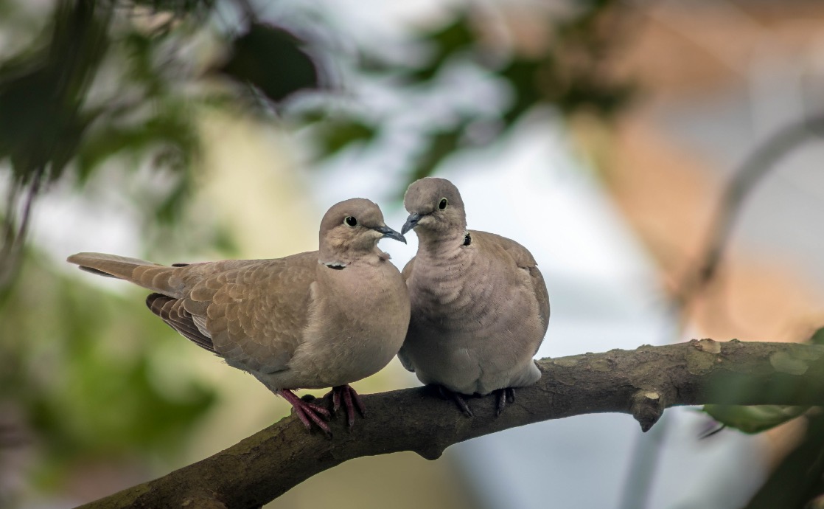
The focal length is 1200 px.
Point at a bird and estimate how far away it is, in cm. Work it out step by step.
Pixel: (287, 309)
Edges: (68, 260), (409, 316)
Span in pixels = sqrt((409 - 68)^2 + (316 - 260)^2) = 346 px
Physical span ≈ 30.6 cm
Depth = focal length * physical span / span in pixels = 1200 * 30.6 / 346 = 106.1 cm
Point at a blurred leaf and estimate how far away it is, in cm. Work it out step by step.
Pixel: (753, 416)
Edges: (704, 411), (808, 409)
Span in pixels = sqrt((808 - 704)^2 + (411 - 409)^2) = 104 px
Physical span ≈ 6.7 cm
Depth = focal length * physical span / span in pixels = 1200 * 6.7 / 104 = 77.3 cm
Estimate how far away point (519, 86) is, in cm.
86.0
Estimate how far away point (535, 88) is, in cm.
85.7
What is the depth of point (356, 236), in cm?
103.5
